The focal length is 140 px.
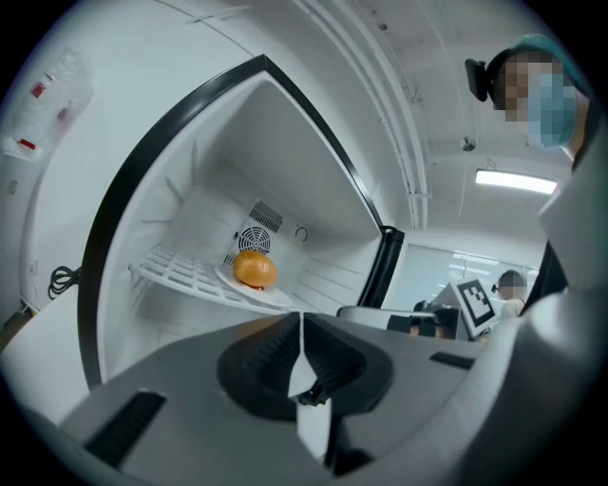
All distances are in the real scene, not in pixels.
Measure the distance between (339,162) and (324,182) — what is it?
0.183 ft

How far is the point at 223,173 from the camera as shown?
27.2cm

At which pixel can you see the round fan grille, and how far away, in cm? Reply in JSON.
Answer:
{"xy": [254, 237], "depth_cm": 33.6}

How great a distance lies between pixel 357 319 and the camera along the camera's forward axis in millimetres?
134

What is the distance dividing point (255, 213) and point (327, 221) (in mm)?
186

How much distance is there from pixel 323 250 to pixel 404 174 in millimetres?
2054

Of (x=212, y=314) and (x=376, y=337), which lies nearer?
(x=376, y=337)

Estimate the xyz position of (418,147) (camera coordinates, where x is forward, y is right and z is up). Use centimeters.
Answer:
(121.6, 133.5, 111.0)

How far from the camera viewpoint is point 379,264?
12.35 inches

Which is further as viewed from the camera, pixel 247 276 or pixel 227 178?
pixel 227 178

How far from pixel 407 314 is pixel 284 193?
32.7 centimetres

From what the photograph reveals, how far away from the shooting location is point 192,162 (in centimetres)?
12.8

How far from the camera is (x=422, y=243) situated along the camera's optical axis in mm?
2387

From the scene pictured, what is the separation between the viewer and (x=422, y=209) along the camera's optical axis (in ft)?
6.713

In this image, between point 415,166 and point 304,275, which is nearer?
point 304,275

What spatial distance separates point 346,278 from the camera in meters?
0.335

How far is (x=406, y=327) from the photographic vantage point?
0.110m

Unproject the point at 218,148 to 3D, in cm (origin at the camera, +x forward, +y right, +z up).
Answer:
(19.9, -14.5, 16.2)
